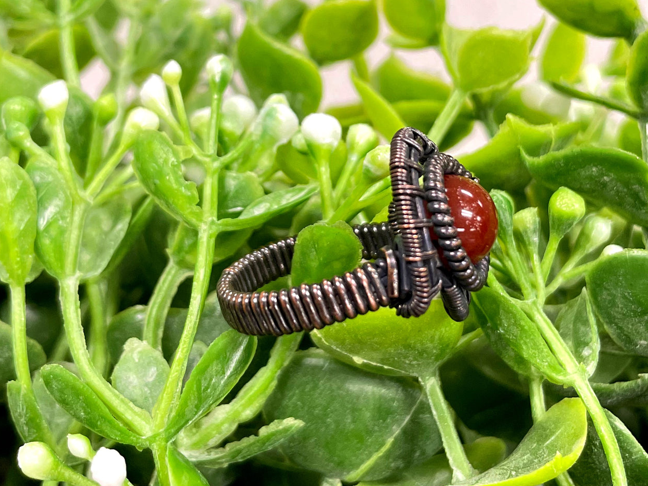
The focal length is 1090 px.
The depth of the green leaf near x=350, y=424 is 123 millimeters.
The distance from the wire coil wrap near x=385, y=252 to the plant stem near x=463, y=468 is 25 millimeters.
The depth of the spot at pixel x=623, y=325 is 121 millimeters.
